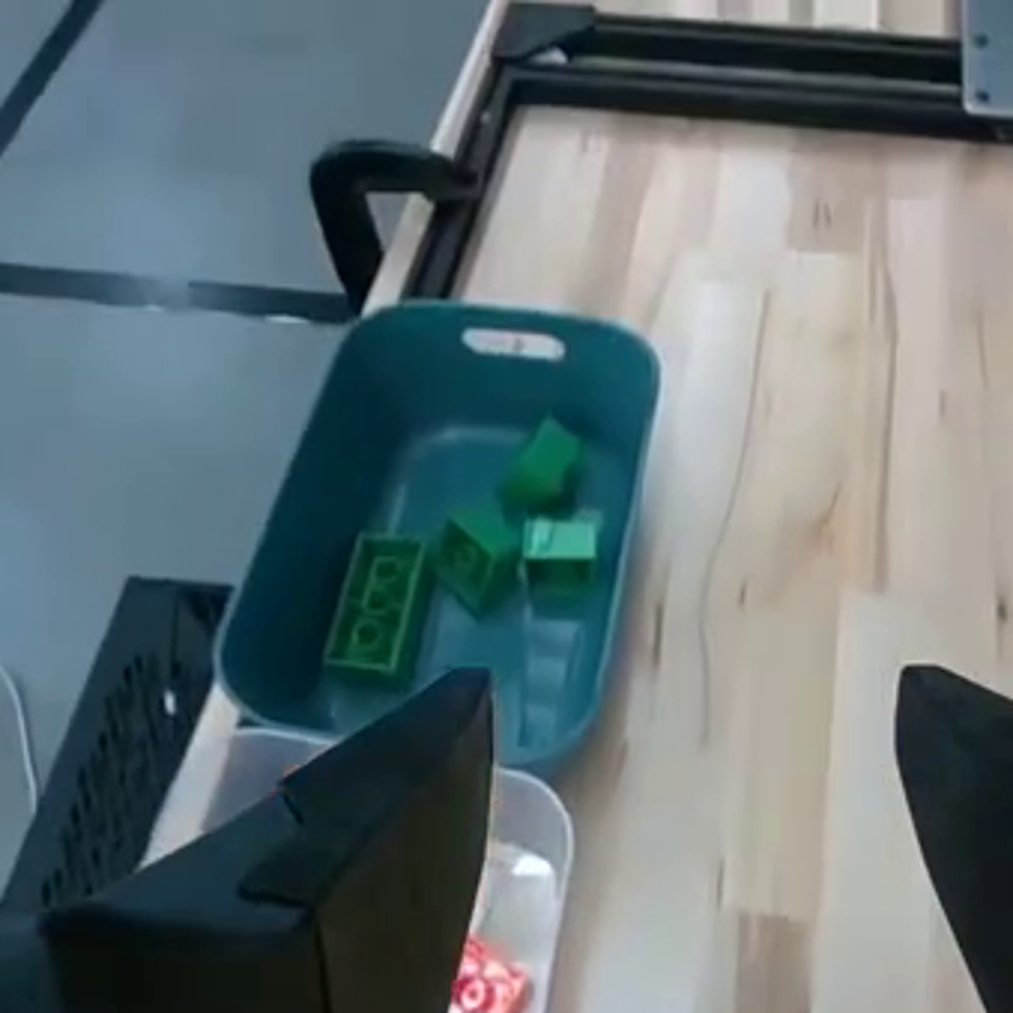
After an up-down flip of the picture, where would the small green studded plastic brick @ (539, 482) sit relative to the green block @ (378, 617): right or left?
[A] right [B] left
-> A
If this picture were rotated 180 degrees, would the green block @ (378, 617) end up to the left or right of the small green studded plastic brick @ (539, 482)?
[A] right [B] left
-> A
